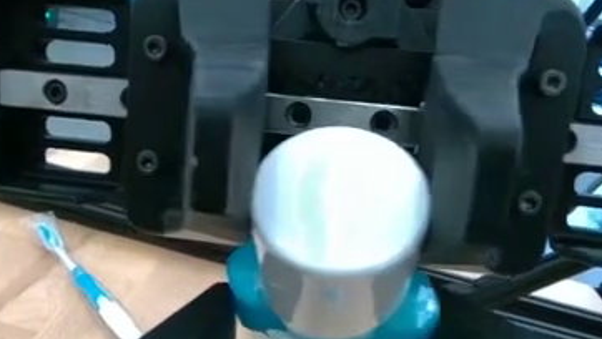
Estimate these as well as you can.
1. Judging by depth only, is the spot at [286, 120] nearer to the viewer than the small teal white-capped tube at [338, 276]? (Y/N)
N
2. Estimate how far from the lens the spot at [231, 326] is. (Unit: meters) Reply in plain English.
The distance from the camera to the spot at [231, 326] is 0.092 meters.
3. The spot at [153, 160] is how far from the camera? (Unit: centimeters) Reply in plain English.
Relative to the camera, the spot at [153, 160] sits at a depth of 11.9 centimeters.
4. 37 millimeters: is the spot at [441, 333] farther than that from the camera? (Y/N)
Y
